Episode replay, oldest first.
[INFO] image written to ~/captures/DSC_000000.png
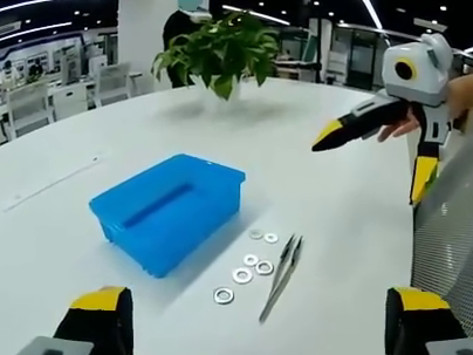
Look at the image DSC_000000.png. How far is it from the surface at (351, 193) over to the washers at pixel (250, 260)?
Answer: around 0.216m
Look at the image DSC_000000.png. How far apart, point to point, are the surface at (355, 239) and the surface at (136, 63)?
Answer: around 3.600m
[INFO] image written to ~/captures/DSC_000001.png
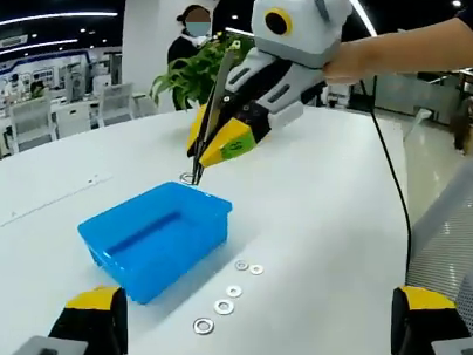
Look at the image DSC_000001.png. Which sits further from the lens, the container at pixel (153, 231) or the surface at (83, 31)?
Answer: the surface at (83, 31)
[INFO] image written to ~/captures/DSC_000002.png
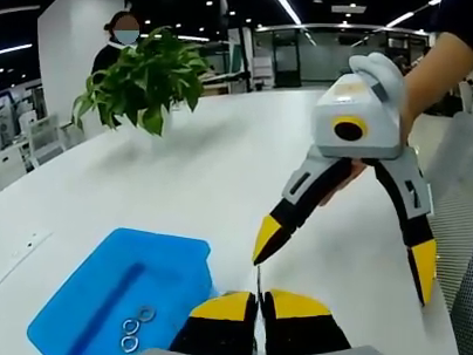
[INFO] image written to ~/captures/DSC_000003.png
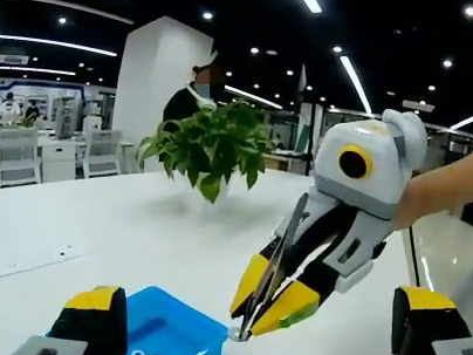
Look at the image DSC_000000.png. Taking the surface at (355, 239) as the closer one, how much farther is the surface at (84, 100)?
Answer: around 1.923m
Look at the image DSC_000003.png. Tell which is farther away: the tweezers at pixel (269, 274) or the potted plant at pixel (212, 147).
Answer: the potted plant
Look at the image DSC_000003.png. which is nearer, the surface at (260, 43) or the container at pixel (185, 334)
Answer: the container at pixel (185, 334)
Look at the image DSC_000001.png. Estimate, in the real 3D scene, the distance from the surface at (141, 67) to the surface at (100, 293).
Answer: around 3.664m
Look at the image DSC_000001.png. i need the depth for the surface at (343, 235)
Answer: around 0.328m
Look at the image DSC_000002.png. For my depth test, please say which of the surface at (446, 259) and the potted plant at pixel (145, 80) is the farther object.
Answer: the potted plant at pixel (145, 80)
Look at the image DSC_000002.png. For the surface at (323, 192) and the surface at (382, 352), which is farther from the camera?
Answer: the surface at (323, 192)
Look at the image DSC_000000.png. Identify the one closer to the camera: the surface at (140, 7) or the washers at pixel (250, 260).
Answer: the washers at pixel (250, 260)
